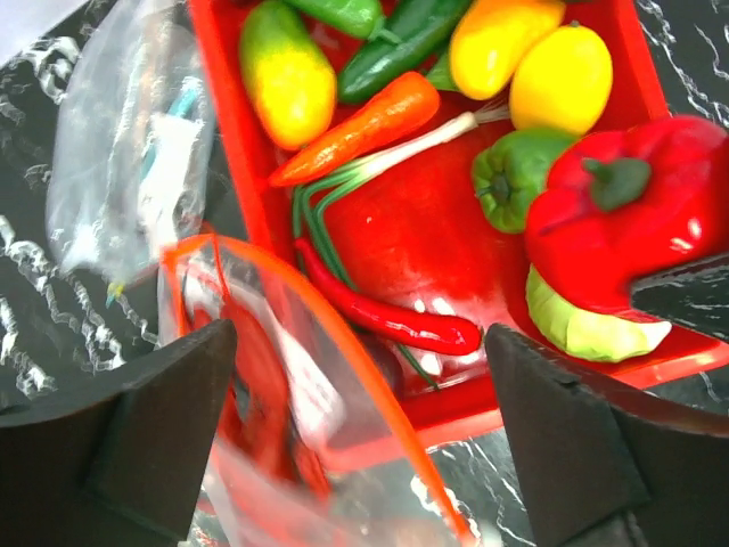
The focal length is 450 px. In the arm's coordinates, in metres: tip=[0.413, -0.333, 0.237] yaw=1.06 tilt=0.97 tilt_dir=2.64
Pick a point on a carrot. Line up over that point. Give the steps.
Carrot: pixel (401, 108)
Where the gripper would land: (365, 329)
Gap right in the picture ≈ 0.024 m
Gap up in the picture ≈ 0.165 m
Picture right, in the arm's axes = (cos(yaw), sin(yaw)) = (cos(1.06), sin(1.06)) = (0.489, 0.872)
Picture up, in the arm's axes = (-sin(yaw), cos(yaw)) = (-0.872, 0.489)
Move = gap right × picture right + gap up × picture up = 0.024 × (0.489, 0.872) + 0.165 × (-0.872, 0.489) = (-0.132, 0.102) m
New position = tip + move = (0.413, -0.333) + (-0.132, 0.102) = (0.281, -0.231) m
Length of the move = √((-0.132)² + 0.102²) = 0.167 m
Lined up already (within 0.02 m)? 0.167 ≥ 0.02, so no
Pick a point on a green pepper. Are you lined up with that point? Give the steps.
Green pepper: pixel (509, 171)
Where the gripper would land: (365, 329)
Gap right in the picture ≈ 0.097 m
Gap up in the picture ≈ 0.109 m
Picture right, in the arm's axes = (cos(yaw), sin(yaw)) = (cos(1.06), sin(1.06)) = (0.489, 0.872)
Picture up, in the arm's axes = (-sin(yaw), cos(yaw)) = (-0.872, 0.489)
Move = gap right × picture right + gap up × picture up = 0.097 × (0.489, 0.872) + 0.109 × (-0.872, 0.489) = (-0.048, 0.138) m
New position = tip + move = (0.413, -0.333) + (-0.048, 0.138) = (0.365, -0.195) m
Length of the move = √((-0.048)² + 0.138²) = 0.146 m
Lined up (within 0.02 m)? 0.146 ≥ 0.02, so no
